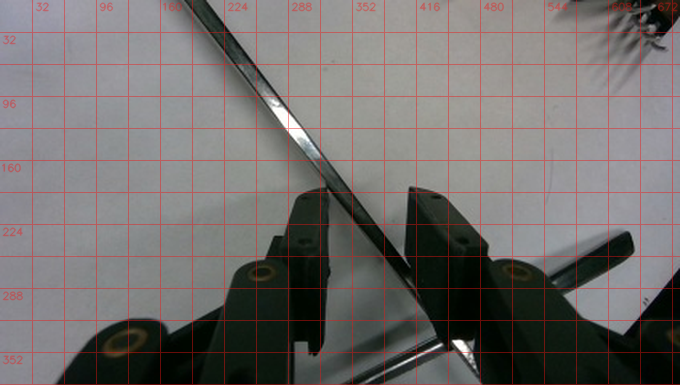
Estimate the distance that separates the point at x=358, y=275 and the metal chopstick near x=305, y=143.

4.6cm

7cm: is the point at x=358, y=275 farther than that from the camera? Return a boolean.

True

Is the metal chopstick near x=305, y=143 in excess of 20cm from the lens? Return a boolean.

False

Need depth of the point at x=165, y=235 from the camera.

10.2cm

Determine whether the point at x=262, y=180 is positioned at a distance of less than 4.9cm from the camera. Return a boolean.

False

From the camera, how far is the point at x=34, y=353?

9.1cm

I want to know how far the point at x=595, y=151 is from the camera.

14.0cm

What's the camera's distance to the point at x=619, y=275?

13.4cm

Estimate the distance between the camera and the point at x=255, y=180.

11.0cm

